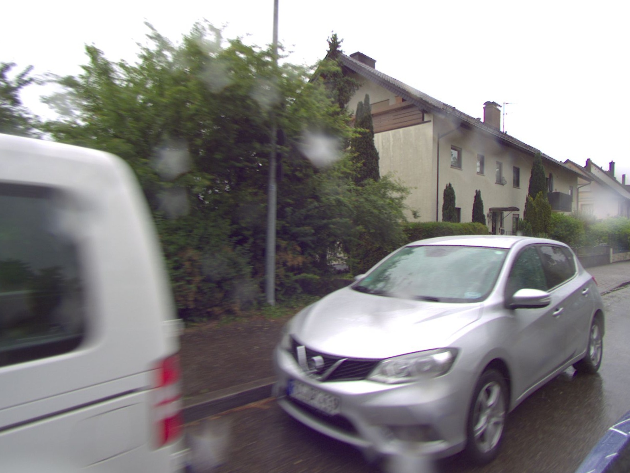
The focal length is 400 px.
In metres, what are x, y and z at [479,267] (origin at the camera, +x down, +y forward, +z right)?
(0.41, 5.45, 2.24)

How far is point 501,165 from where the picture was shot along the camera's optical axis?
23.6 m

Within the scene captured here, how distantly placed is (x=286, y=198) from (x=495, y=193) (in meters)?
18.5

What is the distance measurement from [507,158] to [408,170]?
8.95m

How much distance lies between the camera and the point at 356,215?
916 centimetres

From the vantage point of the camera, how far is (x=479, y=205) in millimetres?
18874

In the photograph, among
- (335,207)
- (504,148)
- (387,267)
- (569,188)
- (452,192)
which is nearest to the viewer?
(387,267)

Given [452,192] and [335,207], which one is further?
[452,192]

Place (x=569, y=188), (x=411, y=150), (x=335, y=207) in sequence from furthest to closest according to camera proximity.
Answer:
(x=569, y=188) > (x=411, y=150) > (x=335, y=207)

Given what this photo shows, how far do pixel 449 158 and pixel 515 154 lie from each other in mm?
8696

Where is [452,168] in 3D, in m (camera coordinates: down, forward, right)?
(-3.11, 18.83, 6.45)

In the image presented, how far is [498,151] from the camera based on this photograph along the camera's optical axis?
74.8ft

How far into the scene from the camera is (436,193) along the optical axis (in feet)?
58.1

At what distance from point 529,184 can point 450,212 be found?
12.7m

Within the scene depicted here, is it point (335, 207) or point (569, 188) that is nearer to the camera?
point (335, 207)

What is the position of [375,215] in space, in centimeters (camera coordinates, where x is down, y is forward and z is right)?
(-44, 893, 134)

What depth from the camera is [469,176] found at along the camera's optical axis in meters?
20.2

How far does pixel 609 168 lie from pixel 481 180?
174 ft

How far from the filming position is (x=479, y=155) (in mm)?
20954

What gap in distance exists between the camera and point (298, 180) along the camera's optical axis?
8132mm

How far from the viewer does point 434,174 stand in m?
17.5

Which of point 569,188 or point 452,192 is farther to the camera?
point 569,188

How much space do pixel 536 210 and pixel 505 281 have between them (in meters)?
16.7
